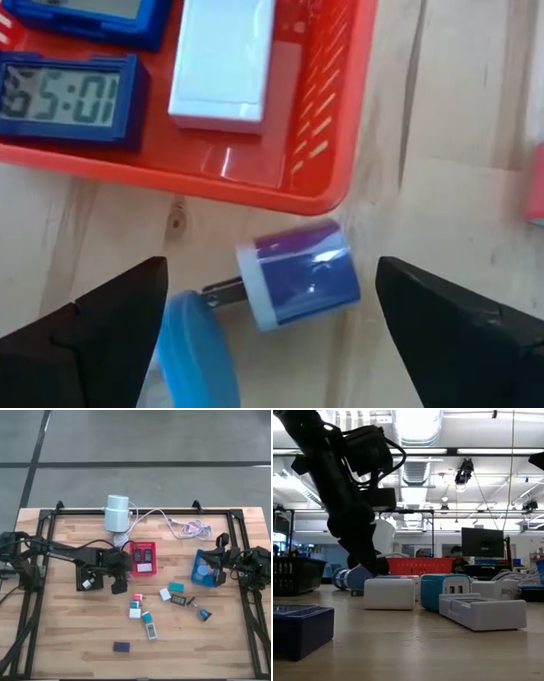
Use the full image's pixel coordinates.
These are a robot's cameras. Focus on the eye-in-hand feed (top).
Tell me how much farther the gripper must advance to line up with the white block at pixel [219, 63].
Around 1.8in to go.

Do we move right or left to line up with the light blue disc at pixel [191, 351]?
That's left.

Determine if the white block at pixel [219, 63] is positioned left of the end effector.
yes

